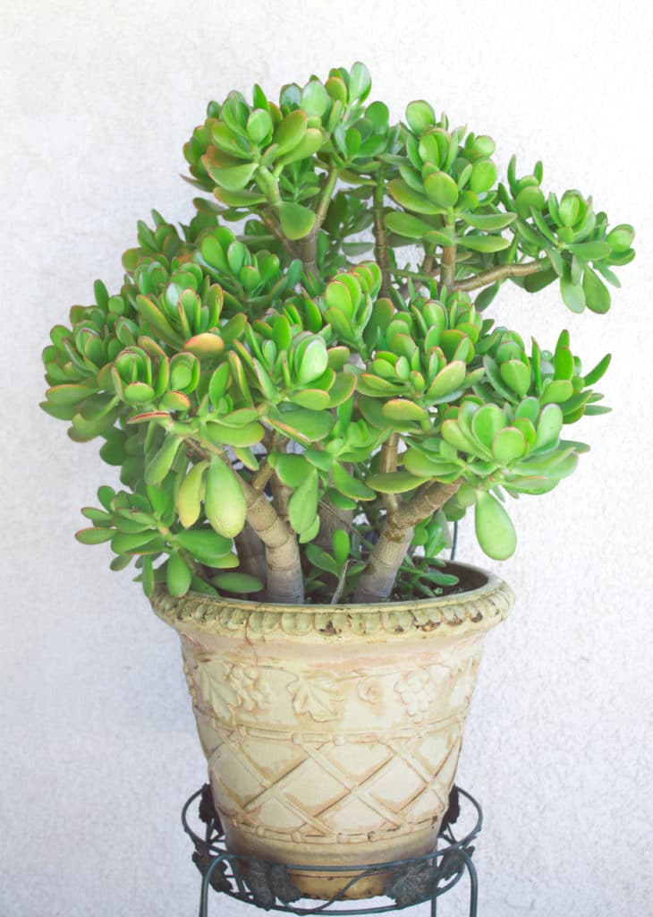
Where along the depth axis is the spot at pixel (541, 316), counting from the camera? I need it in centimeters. 152.2 centimetres
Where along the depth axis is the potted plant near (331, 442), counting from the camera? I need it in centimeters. 108.2 centimetres
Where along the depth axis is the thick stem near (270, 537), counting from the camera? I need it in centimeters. 115.1 centimetres
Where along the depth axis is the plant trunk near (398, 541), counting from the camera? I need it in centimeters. 116.5 centimetres
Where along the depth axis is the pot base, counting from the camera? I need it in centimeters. 115.7 centimetres
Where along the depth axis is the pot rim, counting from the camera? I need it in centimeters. 110.9 centimetres
